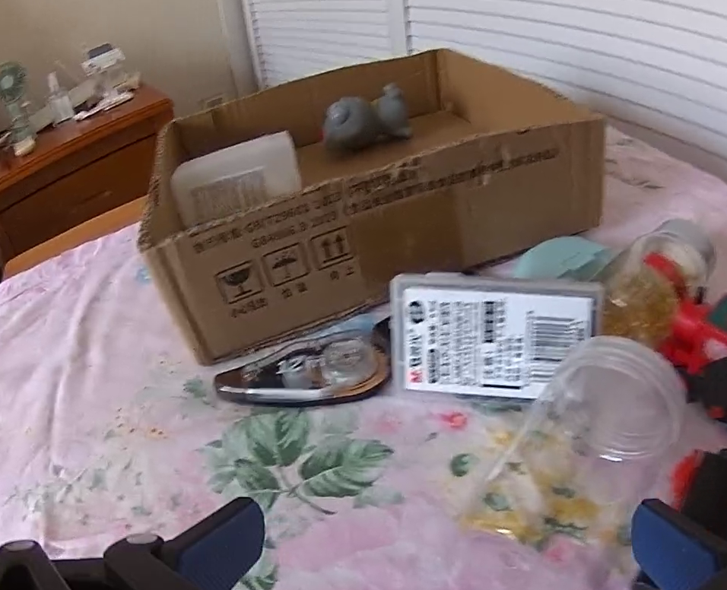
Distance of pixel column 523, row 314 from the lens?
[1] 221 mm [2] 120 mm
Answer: 1
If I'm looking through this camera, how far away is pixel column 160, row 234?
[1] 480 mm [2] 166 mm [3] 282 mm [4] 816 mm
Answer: 3
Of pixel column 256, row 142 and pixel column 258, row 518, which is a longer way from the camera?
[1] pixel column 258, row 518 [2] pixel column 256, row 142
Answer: 2
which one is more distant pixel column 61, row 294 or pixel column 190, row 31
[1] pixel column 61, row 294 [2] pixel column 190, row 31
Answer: 2
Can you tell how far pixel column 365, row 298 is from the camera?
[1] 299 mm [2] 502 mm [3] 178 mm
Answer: 1
